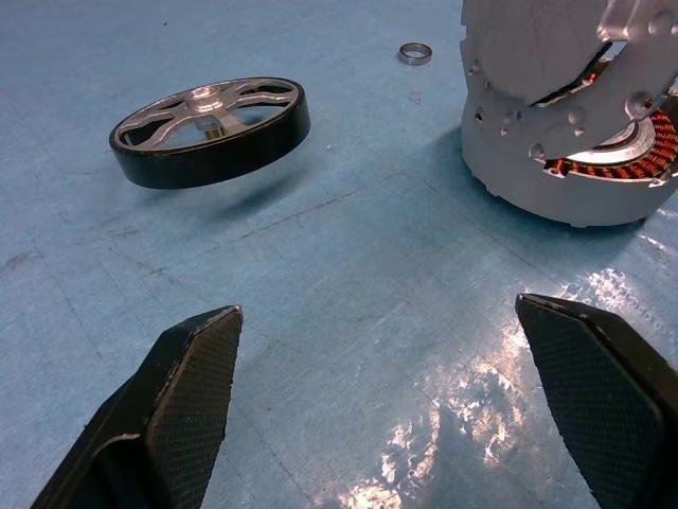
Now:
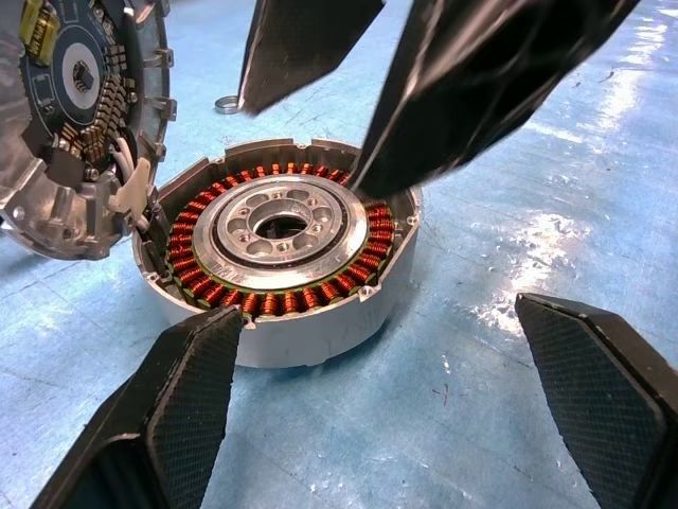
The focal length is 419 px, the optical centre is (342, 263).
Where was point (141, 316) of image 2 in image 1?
[361, 292]
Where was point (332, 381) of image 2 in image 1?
hidden
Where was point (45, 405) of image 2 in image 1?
[285, 367]
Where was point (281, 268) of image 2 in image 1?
moved
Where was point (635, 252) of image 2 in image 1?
out of view
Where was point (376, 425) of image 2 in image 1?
hidden
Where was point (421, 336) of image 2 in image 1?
hidden
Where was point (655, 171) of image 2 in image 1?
out of view
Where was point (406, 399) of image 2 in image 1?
hidden
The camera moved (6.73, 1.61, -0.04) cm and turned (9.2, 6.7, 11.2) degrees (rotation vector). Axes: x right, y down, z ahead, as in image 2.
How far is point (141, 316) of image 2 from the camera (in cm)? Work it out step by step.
In image 1: (361, 292)
Lens distortion: small
With the camera's turn undone = (361, 292) rotated by (-9.2, -6.7, -11.2) degrees = (324, 361)
Parallax in x = 324 - 141 = 183 px
Pixels from centre = 324 - 342 = -18 px
Depth = (focal length * move right - pixels from centre * move ahead) / parallax = (419 * 6.73 - (-18) * (-0.04)) / 183 = (2819.87 - 0.72) / 183 = 2819.15 / 183 = 15.4 cm
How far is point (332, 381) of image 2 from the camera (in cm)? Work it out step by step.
In image 1: hidden, so can't triangulate
Estimated depth ~ 13.4 cm
